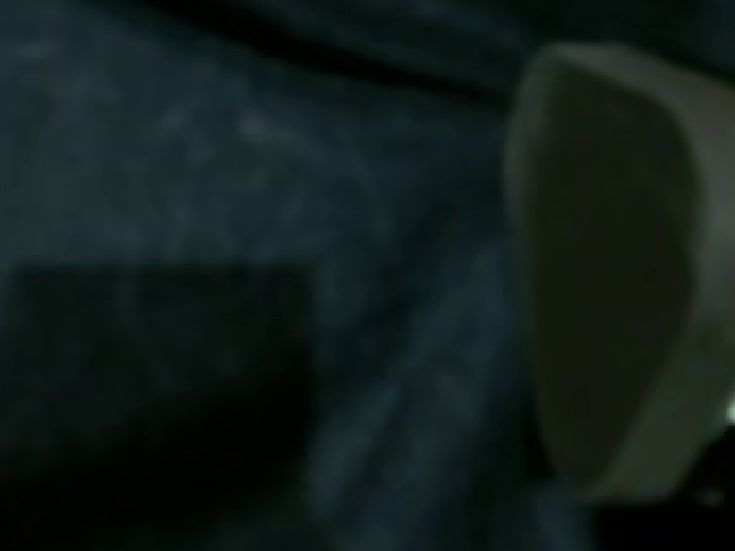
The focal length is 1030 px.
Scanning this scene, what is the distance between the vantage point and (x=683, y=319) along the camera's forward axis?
6.9 cm

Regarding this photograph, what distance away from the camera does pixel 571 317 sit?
0.273 ft

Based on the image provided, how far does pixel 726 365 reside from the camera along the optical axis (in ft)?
0.230

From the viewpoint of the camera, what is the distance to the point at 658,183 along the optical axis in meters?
0.072

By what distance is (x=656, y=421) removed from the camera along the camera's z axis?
0.074 meters

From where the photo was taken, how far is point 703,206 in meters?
0.067

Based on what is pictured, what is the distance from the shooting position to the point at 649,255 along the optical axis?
0.073 m

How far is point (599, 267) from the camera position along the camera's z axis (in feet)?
0.261

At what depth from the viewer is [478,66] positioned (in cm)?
11.3
